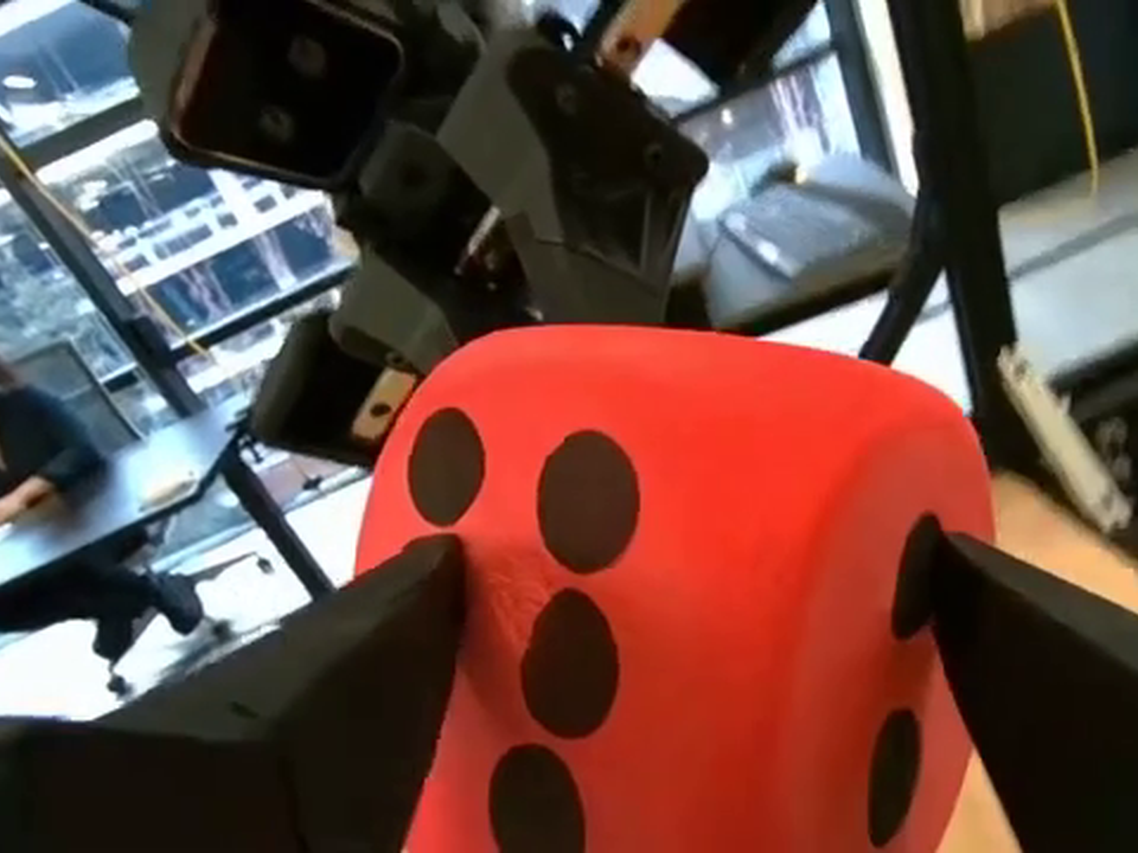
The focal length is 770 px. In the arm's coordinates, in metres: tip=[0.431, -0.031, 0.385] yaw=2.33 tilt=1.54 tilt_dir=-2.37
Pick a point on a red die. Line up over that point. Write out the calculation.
Red die: pixel (674, 546)
Going straight down, the gripper lands at: (679, 566)
Error right in the picture ≈ 0.003 m
Error up in the picture ≈ -0.018 m (as if seen from straight overhead; perspective puts the point's pixel above the landing spot)
Picture right, in the arm's axes = (cos(yaw), sin(yaw)) = (cos(2.33), sin(2.33)) = (-0.688, 0.725)
Picture up, in the arm's axes = (-sin(yaw), cos(yaw)) = (-0.725, -0.688)
Move = error right * picture right + error up * picture up = 0.003 * (-0.688, 0.725) + (-0.018) * (-0.725, -0.688) = (0.011, 0.015) m
Goal = tip + move = (0.431, -0.031) + (0.011, 0.015) = (0.442, -0.016) m
Distance to move = sqrt(0.011^2 + 0.015^2) = 0.019 m
Lined up to begin with (within 0.02 m)? 0.019 < 0.02, so yes
